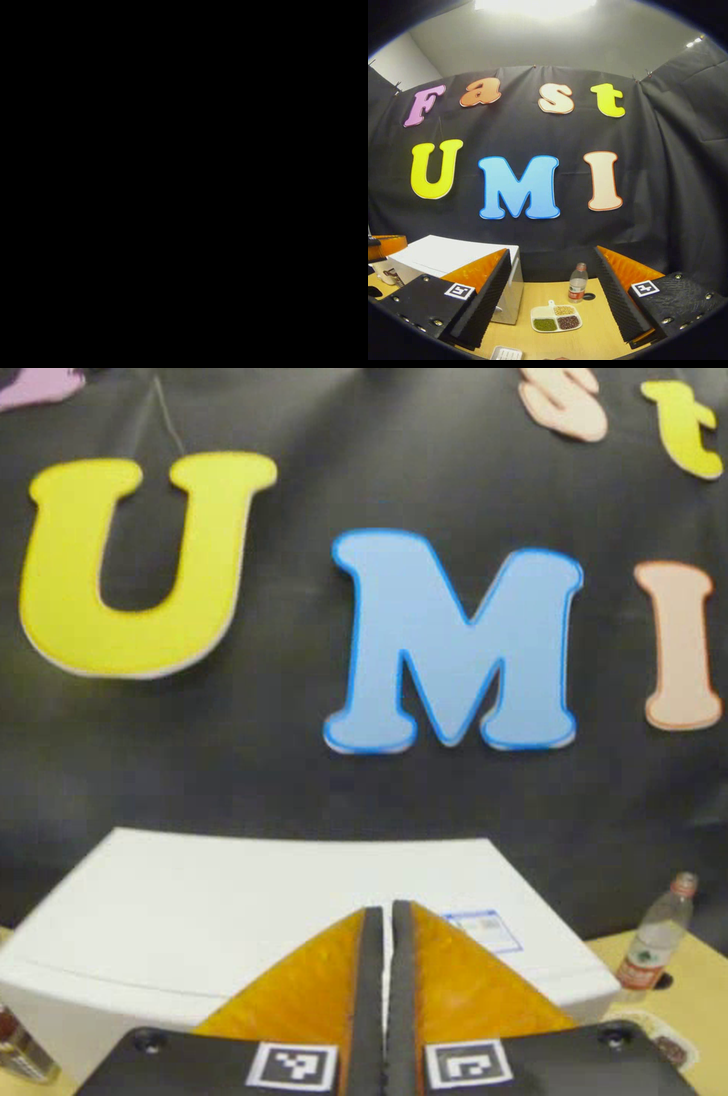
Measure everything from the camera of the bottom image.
how far away is the point at column 101, row 941 from the camera in this shot
A rough figure will do. Say it as you would aloud.
Twenty-nine centimetres.

Taking the white microwave oven at column 257, row 912 as the reference, how far behind it is the point at column 487, row 409 in depth? A rough figure will do. Say it as you would aloud.
Twenty-one centimetres.

Estimate the distance between the camera and the point at column 458, row 712. A rough figure will do. Say it as you would aloud.
Sixty-three centimetres.

Now find how far the white microwave oven at column 257, row 912 is from the point at column 672, row 649. A rough figure will do. Say it as you would aloud.
Seventy-three centimetres.

Compute the depth of the point at column 331, row 1044 in camera coordinates. A rough figure will do. Say it as you would aloud.
Eight centimetres.

please estimate depth for the point at column 672, row 649
A rough figure will do. Say it as you would aloud.
Sixty-seven centimetres.

If I'm looking through this camera, how far away is the point at column 479, row 962? A rough figure will do. Say it as you would aloud.
Eleven centimetres.

If I'm looking through this camera, how far away is the point at column 369, row 662? A rough figure will do. Say it as you would aloud.
Sixty centimetres.

